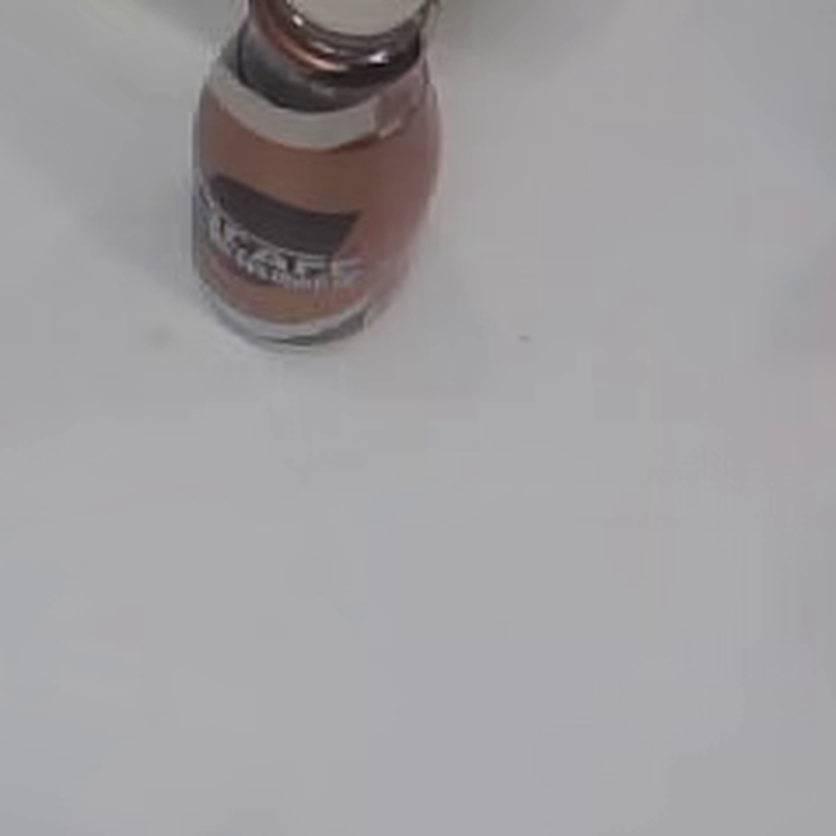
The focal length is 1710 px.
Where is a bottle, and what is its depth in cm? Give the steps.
Pixel: (316, 124)
Edges: (205, 91), (432, 98)
Size in the image = sqrt((432 - 205)^2 + (98 - 91)^2) = 227 px
True size: about 5.1 cm
Distance = focal length * true size / size in the image = 1710 * 5.1 / 227 = 38.4 cm
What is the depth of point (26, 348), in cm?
45.1
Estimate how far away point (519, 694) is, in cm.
46.1
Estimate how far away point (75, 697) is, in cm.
43.4
